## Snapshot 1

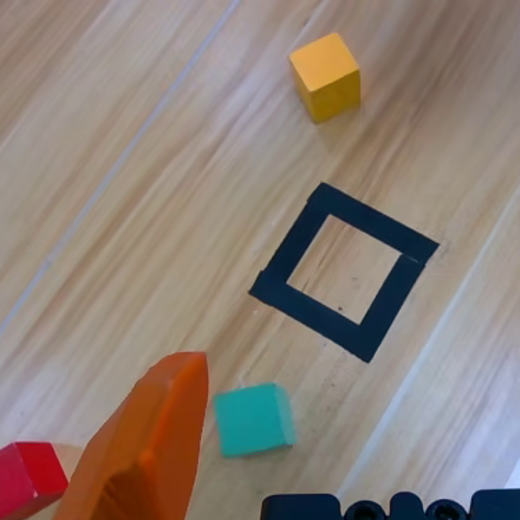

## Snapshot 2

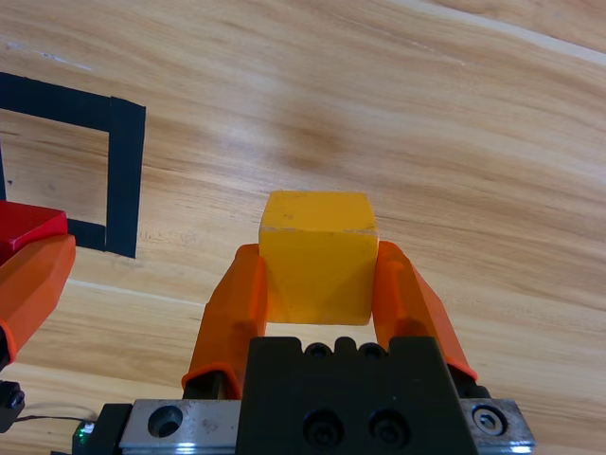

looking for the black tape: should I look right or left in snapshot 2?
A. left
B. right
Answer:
A. left
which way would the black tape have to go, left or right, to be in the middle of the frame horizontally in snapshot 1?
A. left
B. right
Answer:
A. left
